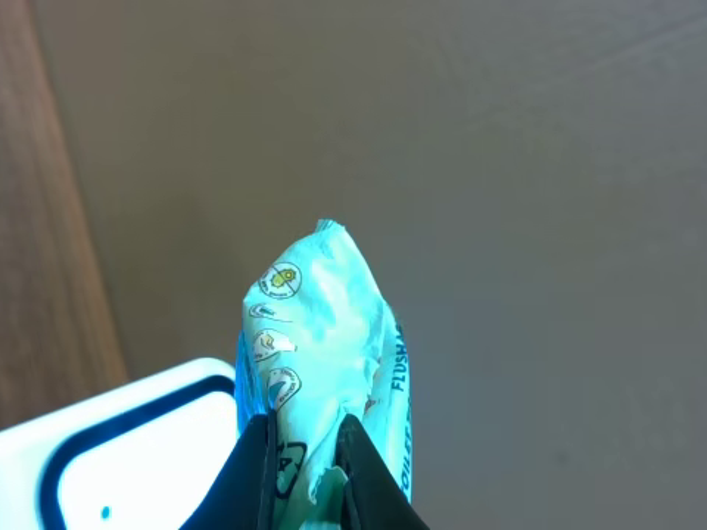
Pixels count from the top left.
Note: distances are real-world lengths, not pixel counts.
**Question:** How far are the point at (411,53) and the point at (452,361) from each other? Reply in plain English.
**Answer:** The real-world distance between the point at (411,53) and the point at (452,361) is approximately 15.6 cm.

**Question:** How far are the point at (196,432) and the point at (173,417) from each other? Reply in plain English.
**Answer:** The real-world distance between the point at (196,432) and the point at (173,417) is approximately 1.1 cm.

**Question:** How far are the point at (604,159) and the point at (53,305) from each other? Reply in plain English.
**Answer:** The real-world distance between the point at (604,159) and the point at (53,305) is approximately 27.1 cm.

**Question:** Is the point at (411,53) or the point at (173,417) the nearer one? Reply in plain English.
**Answer:** Measured from the camera, the closer of the point at (411,53) and the point at (173,417) is the point at (173,417).

**Question:** How far is the point at (196,432) from me, looking through this camera? Reply in plain English.
**Answer:** Measured from the camera, the point at (196,432) is 16.6 cm away.

**Question:** I'd like the distance from the camera to the point at (53,305). Reply in plain English.
**Answer:** The camera is separated from the point at (53,305) by 22.1 cm.

**Question:** Range to the point at (604,159)? Reply in plain English.
**Answer:** The point at (604,159) sits 23.1 cm from the camera.

**Question:** From the camera, how far is the point at (92,223)? Reply in plain English.
**Answer:** The estimated depth of the point at (92,223) from the camera is 26.8 cm.

